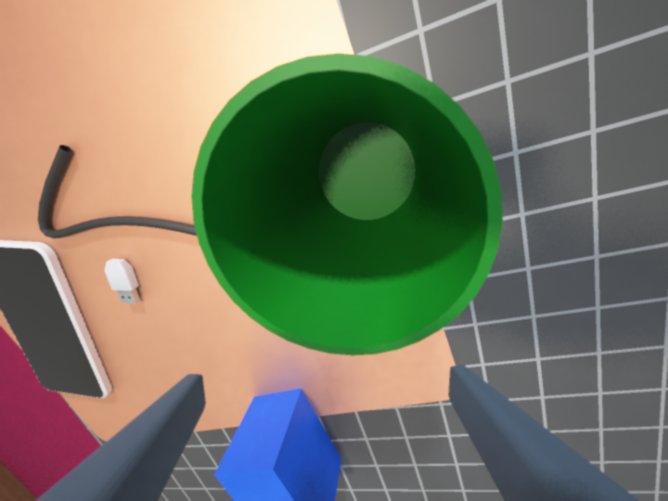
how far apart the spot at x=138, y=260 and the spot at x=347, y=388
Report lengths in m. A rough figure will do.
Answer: 0.17 m or so.
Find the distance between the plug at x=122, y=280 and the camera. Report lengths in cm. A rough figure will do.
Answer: Around 21 cm.
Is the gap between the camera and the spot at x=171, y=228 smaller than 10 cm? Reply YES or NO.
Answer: NO.
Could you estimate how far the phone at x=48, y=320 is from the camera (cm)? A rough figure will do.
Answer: It's roughly 24 cm from the lens.
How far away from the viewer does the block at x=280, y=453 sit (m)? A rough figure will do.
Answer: The block at x=280, y=453 sits about 0.19 m away.
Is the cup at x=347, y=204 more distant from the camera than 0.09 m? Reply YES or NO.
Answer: YES.
